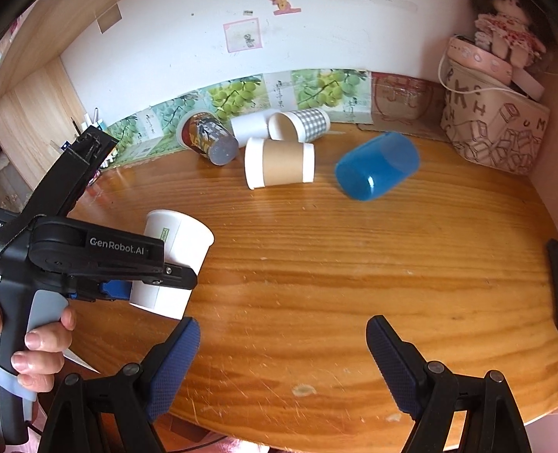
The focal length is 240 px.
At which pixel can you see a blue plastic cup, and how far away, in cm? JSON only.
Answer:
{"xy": [377, 165], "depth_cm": 24.9}

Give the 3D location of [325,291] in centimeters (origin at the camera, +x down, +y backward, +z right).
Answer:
(6.1, -21.8, 4.4)

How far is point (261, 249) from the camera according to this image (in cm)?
26.3

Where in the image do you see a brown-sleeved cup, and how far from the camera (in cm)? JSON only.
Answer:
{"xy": [280, 163], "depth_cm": 28.5}

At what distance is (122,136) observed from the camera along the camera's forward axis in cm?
58.2

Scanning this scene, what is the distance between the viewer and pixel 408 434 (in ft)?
0.375

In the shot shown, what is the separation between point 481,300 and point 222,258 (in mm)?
294

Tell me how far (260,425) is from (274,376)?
0.158ft

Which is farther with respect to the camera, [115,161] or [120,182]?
[115,161]

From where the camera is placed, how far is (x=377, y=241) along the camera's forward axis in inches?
9.58

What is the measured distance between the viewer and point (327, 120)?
368 millimetres

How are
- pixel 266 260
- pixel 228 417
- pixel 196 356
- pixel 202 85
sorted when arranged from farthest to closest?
1. pixel 202 85
2. pixel 266 260
3. pixel 196 356
4. pixel 228 417

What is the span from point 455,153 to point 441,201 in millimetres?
161

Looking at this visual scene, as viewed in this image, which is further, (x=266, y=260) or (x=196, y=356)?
(x=266, y=260)

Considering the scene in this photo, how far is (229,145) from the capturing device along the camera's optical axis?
37.2 centimetres

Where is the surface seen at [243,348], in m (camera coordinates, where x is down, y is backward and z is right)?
(0.110, -0.194, -0.033)

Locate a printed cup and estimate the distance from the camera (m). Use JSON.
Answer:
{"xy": [207, 136], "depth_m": 0.356}

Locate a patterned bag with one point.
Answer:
[496,121]

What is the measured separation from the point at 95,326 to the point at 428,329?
0.398 m

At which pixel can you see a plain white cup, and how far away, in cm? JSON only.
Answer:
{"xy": [248, 127], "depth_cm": 37.9}

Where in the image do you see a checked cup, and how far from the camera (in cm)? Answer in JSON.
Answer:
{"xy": [300, 125], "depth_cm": 33.2}

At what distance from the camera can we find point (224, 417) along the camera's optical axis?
15.2cm

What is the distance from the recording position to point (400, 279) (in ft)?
0.688
